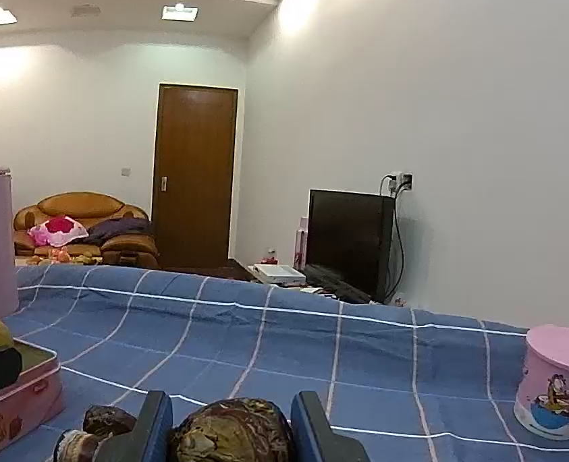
1. Is the dark wrinkled purple-brown fruit at (232, 458) located more distant from the camera compared to the spot at pixel (124, 65)?
a. No b. Yes
a. No
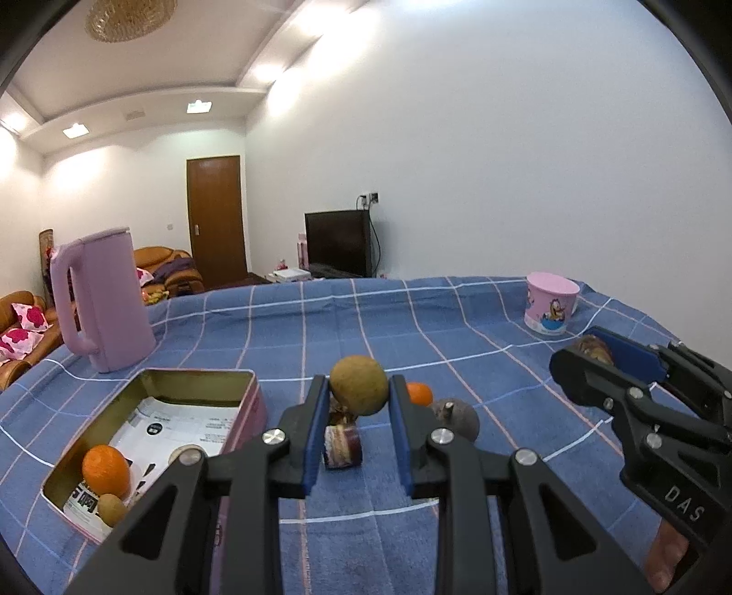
2. Is the grey-purple fruit at (458, 419) located more distant from the camera compared to the pink cartoon mug at (551, 305)?
a. No b. Yes
a. No
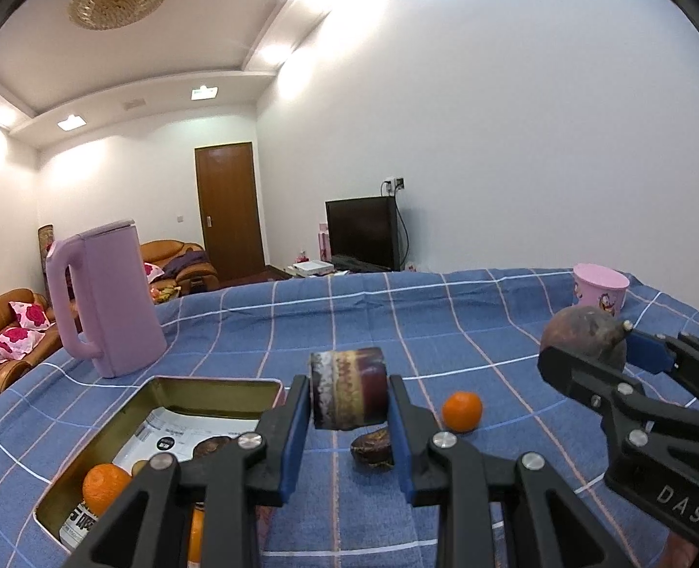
3. Is the spot at pixel (572, 230) located more distant from the camera compared to the cloth at (453, 316)?
a. Yes b. No
a. Yes
